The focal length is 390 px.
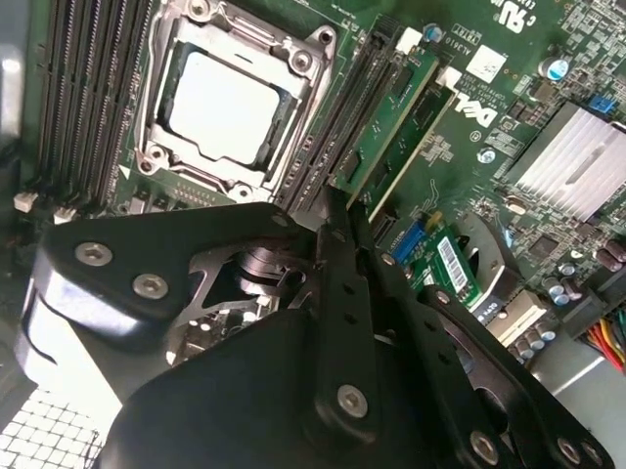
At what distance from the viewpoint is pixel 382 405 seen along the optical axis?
0.075 metres

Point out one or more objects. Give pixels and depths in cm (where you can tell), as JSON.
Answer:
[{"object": "green stick", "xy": [391, 137]}, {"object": "socket", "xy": [226, 103], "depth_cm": 17.4}]

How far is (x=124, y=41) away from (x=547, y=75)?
0.181 m

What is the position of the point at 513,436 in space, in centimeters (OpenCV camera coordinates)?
(4.7, 4.8, 8.9)

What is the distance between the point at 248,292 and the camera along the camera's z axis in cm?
11.0

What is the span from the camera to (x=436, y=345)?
9.0 centimetres

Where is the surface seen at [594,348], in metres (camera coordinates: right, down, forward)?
(0.155, 0.064, 0.209)

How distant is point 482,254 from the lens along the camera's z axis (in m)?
0.154

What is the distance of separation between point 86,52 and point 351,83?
0.119m

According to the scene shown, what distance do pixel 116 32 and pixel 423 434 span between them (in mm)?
188

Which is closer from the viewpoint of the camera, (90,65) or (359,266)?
(359,266)

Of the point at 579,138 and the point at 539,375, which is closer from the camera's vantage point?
the point at 579,138

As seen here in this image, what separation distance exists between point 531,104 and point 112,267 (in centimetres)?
18.2

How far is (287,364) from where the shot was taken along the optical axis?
0.075m

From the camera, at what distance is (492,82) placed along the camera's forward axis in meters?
0.170

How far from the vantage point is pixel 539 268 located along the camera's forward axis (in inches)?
8.62

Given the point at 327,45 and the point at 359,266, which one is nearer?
the point at 359,266

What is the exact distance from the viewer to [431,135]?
0.183 meters
